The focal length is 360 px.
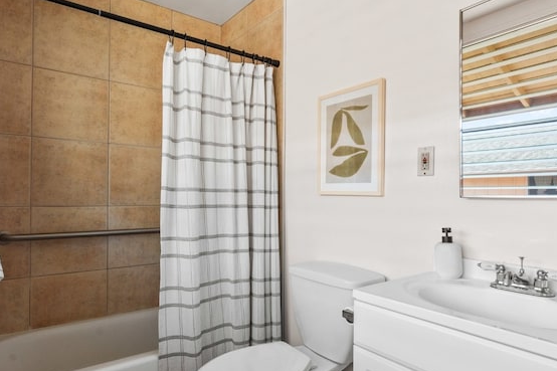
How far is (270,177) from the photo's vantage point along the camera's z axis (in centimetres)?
207

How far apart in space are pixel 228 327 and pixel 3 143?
5.07 feet

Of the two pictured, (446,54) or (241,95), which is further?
(241,95)

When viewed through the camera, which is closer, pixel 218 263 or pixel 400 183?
pixel 400 183

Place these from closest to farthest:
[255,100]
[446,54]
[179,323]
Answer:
1. [446,54]
2. [179,323]
3. [255,100]

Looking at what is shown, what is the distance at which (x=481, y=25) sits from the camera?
124cm

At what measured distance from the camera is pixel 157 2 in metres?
2.46

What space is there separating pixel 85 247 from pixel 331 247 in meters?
1.48

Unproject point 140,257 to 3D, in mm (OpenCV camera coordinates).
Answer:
(-906, 477, 2347)

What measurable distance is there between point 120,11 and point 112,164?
0.99m

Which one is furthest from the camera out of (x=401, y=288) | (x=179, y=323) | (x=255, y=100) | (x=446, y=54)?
(x=255, y=100)

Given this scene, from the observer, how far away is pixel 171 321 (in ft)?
5.62

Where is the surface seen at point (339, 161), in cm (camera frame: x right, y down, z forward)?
(30, -12, 175)

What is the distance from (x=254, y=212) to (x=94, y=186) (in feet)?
3.33

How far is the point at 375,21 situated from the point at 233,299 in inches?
60.3

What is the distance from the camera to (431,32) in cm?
137

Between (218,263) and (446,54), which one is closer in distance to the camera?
(446,54)

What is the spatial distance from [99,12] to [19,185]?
1.02m

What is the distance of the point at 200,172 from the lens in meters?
1.83

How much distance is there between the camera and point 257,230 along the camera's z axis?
6.55 ft

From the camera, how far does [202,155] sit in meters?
1.85

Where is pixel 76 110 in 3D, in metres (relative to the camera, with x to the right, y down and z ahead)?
(-1.19, -0.44, 2.16)

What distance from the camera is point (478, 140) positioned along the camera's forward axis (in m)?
1.22
